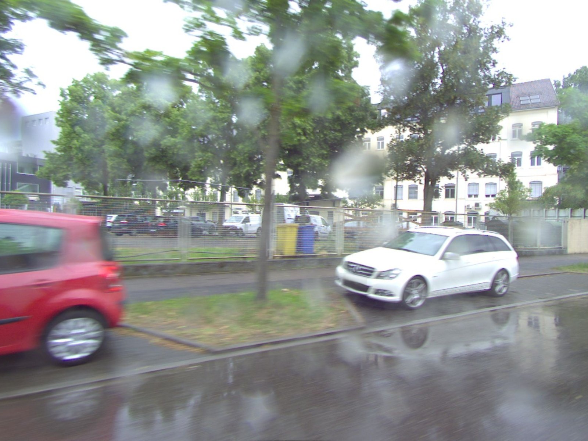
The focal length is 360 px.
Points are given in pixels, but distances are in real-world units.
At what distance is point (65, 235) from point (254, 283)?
2.84 metres

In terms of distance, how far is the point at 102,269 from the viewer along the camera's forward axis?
4.00 metres

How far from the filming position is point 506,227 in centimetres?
1728

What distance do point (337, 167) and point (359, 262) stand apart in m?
12.7

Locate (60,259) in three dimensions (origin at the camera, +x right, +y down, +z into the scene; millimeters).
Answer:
(-2465, 393, 3813)

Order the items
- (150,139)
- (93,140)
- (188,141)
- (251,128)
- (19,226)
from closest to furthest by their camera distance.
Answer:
(19,226) → (251,128) → (188,141) → (150,139) → (93,140)

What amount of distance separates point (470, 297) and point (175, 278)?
260 inches

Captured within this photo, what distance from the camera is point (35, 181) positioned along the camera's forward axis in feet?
221

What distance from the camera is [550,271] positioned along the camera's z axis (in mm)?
12098

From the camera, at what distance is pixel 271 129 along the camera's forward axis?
19.5 feet

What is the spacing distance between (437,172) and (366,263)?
504 inches

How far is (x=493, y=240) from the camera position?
7.87 m

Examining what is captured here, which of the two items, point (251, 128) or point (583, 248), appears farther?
point (583, 248)

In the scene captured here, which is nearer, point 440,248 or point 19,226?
point 19,226

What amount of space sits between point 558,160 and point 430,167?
17.0 ft

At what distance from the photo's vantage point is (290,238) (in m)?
11.4

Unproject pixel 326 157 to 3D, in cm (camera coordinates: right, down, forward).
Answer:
(170, -314, 1881)

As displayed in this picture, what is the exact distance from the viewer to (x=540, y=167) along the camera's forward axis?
45.9 metres

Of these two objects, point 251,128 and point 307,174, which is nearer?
point 251,128

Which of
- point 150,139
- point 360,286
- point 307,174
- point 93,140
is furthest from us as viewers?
point 93,140

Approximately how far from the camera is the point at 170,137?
2123 cm

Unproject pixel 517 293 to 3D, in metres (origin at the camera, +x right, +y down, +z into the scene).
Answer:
(5.03, 1.58, 8.15)

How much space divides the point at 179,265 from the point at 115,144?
700 inches
